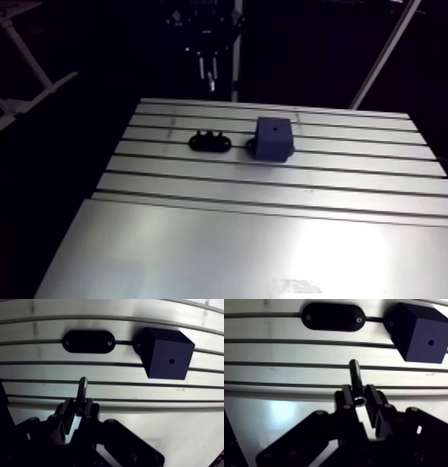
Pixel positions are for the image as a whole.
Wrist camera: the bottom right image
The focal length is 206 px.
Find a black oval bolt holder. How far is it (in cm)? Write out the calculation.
Position in the image: (332, 316)
Edge pixels: (300, 315), (366, 318)
Size in the image = √((366 − 300)² + (318 − 315)²) = 66 px
Actual size ≈ 10.6 cm
Distance from the camera = focal length × actual size / size in the image = 206 × 10.6 / 66 = 33.1 cm
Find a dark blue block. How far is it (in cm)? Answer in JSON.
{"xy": [422, 330], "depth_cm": 26.9}
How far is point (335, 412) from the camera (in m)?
0.137
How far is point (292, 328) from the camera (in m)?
0.340
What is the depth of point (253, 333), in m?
0.343
